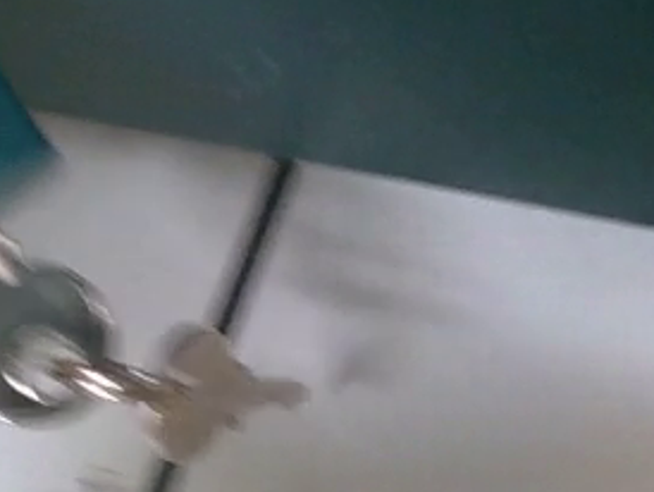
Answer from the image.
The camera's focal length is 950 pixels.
**Estimate the distance from the camera to the small silvery metal key at (20, 342). [cm] Number only.**
8.0

**Determine whether the spot at pixel (366, 345) is positioned at a distance of less than 22 centimeters from the camera.**
Yes.

**Camera distance of the spot at pixel (480, 364), in cm? Number only.**
12.0

**Work out how far the spot at pixel (213, 1) is from the camera's viewpoint. [cm] Number only.**
9.3

**Let me check the distance from the small silvery metal key at (20, 342) to the spot at pixel (617, 361). [cm] Number only.**
7.2

**At what distance from the camera does the spot at pixel (230, 123) appear, in cm? Number only.**
12.0

**Q: distance between the spot at pixel (213, 1) and the spot at pixel (480, 364), in cm? Number only.**
5.6

**Find the distance between the spot at pixel (617, 361) and the camera. [cm] Number only.**
11.7

